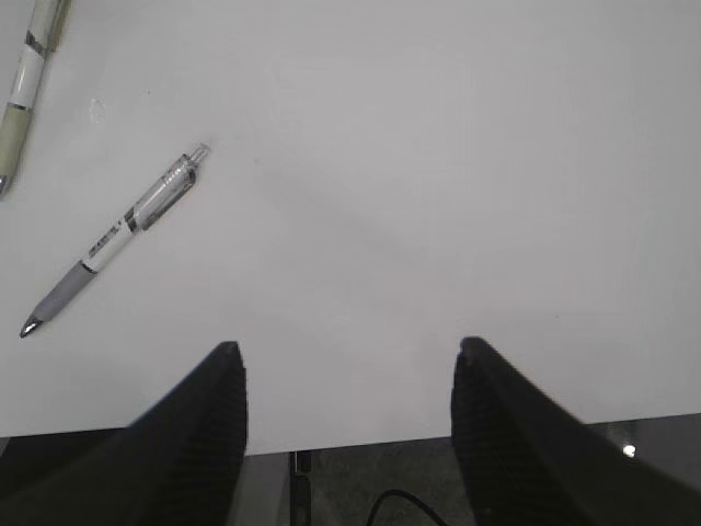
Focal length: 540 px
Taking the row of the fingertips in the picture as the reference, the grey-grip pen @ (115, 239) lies above it.
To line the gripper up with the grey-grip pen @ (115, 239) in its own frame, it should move 129 millimetres to the left and 53 millimetres down.
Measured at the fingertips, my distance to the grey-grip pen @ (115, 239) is 232 millimetres.
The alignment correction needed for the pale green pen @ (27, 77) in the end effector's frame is 171 millimetres to the left and 33 millimetres up.
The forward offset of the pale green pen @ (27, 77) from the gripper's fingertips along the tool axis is 213 millimetres.
